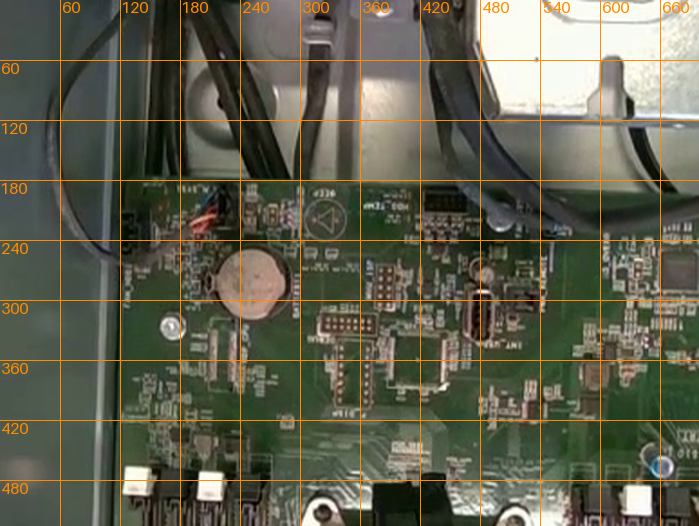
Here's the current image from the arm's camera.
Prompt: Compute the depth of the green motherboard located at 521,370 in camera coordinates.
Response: From where the picture was taken, the green motherboard located at 521,370 is about 0.21 meters away.

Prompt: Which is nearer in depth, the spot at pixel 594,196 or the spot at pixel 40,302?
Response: Of the spot at pixel 594,196 and the spot at pixel 40,302, nearest the camera position is the spot at pixel 40,302.

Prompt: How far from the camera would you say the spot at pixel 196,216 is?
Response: The distance between the camera and the spot at pixel 196,216 comes out to 0.19 meters.

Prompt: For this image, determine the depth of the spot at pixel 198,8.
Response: The depth at the spot at pixel 198,8 is 0.21 meters.

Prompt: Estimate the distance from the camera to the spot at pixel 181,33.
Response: The distance between the camera and the spot at pixel 181,33 comes out to 0.22 meters.

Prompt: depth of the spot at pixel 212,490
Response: The spot at pixel 212,490 lies at roughly 0.20 meters from the camera.

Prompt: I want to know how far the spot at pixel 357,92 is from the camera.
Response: The z-distance from the camera to the spot at pixel 357,92 is 0.22 meters.

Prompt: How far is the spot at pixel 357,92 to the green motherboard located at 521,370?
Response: The green motherboard located at 521,370 lies at a distance from the spot at pixel 357,92 of about 0.10 meters.

